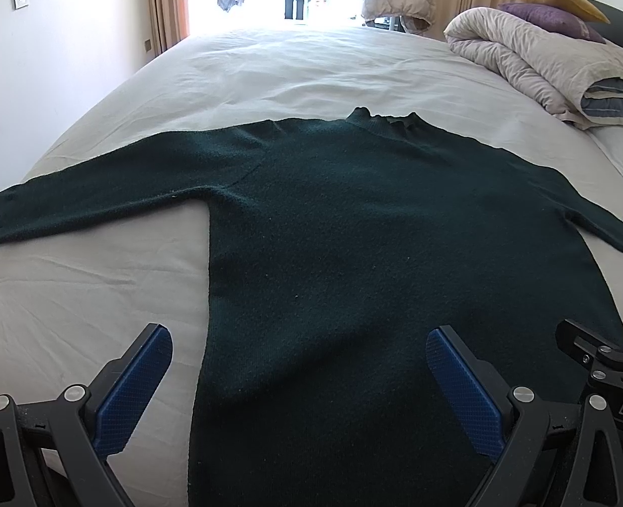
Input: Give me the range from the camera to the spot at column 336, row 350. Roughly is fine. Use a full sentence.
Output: The distance from the camera to the spot at column 336, row 350 is 0.23m.
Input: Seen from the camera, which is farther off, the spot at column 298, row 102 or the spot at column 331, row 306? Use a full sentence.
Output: As for the spot at column 298, row 102 and the spot at column 331, row 306, the farther away is the spot at column 298, row 102.
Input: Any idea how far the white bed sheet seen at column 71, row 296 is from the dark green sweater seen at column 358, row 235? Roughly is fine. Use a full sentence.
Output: The straight-line distance between the white bed sheet seen at column 71, row 296 and the dark green sweater seen at column 358, row 235 is 0.30m.
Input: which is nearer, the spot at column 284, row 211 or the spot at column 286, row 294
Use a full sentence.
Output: Of the spot at column 284, row 211 and the spot at column 286, row 294, the one in front from the camera's view is the spot at column 286, row 294.
